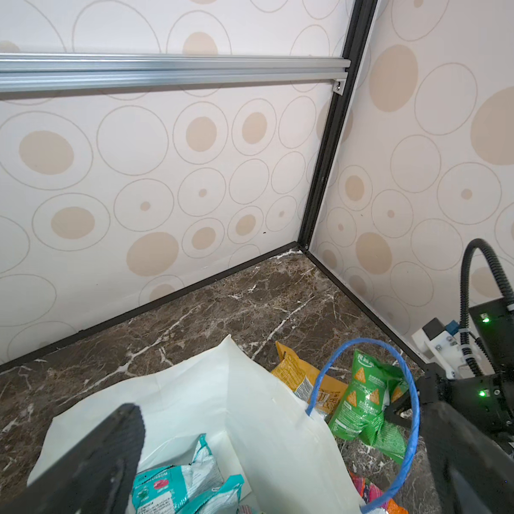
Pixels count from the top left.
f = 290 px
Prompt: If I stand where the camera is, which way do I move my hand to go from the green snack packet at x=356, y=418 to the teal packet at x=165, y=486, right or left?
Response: left

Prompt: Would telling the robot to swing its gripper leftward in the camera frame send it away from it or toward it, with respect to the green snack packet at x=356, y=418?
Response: away from it

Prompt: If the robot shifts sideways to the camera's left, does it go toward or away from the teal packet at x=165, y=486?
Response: toward

